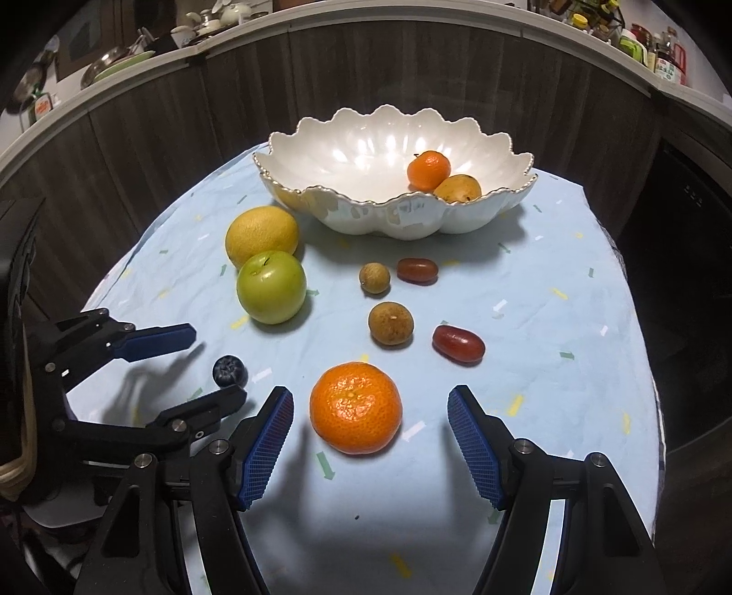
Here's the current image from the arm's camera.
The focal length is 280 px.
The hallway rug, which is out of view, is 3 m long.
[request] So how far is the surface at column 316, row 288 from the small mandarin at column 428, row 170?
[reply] 6.4 in.
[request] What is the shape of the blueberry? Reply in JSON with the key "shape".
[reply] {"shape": "round"}
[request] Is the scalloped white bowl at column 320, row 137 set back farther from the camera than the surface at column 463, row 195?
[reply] Yes.
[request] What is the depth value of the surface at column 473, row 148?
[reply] 11.5 in.
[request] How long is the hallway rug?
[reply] 3 m
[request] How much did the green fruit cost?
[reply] Can't tell from the photo.
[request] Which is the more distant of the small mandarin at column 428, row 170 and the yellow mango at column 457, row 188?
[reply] The small mandarin.
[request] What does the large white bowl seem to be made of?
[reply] It seems to be made of glazed ceramic.
